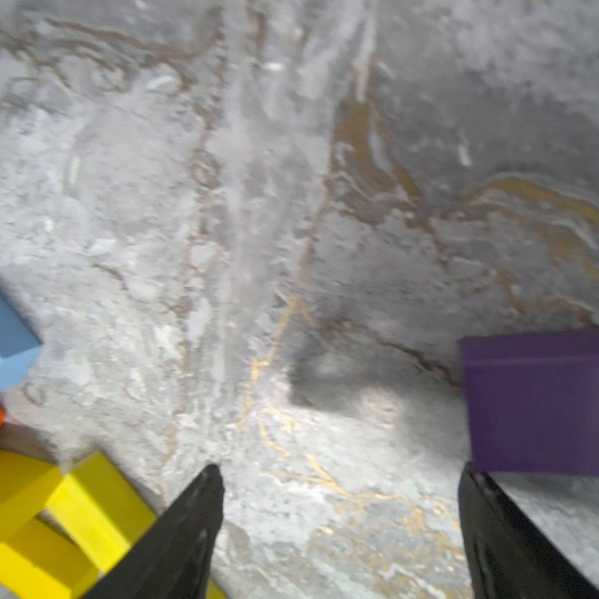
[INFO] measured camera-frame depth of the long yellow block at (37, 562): 16.2 centimetres
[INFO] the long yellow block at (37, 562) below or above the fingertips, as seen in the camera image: below
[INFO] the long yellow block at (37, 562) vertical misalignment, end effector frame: down: 9.4 centimetres
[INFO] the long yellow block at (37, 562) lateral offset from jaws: left: 14.9 centimetres
